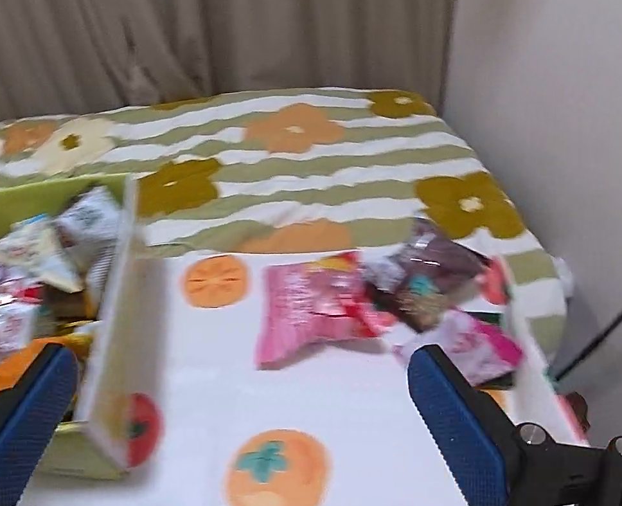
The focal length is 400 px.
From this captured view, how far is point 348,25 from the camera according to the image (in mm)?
1267

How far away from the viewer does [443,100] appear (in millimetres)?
1399

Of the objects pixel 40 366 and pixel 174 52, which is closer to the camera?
pixel 40 366

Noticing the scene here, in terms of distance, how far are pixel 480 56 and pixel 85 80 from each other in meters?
1.434

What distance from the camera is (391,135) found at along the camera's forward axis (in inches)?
42.61

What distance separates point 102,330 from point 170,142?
3.022ft

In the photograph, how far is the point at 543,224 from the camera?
947 millimetres

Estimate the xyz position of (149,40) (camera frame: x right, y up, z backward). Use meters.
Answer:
(-0.520, 0.723, -1.110)

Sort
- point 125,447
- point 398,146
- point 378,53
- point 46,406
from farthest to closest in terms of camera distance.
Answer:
point 378,53 → point 398,146 → point 125,447 → point 46,406

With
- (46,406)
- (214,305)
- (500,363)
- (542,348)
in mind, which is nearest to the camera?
(46,406)

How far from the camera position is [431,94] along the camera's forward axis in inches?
55.59

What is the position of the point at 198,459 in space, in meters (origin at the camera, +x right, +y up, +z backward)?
(-0.091, -0.183, -0.302)

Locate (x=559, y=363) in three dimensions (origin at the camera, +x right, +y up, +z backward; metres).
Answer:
(0.664, -0.287, -0.853)

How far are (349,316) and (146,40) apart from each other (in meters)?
1.221

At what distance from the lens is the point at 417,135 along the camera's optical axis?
107.9 centimetres

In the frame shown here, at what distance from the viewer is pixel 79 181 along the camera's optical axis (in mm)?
398

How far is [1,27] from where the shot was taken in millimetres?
942

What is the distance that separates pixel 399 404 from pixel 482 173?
0.760m

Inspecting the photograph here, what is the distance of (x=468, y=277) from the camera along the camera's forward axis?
0.413 meters

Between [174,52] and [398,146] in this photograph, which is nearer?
[398,146]

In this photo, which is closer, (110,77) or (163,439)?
(163,439)

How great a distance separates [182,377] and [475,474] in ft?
1.096

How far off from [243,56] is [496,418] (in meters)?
1.426
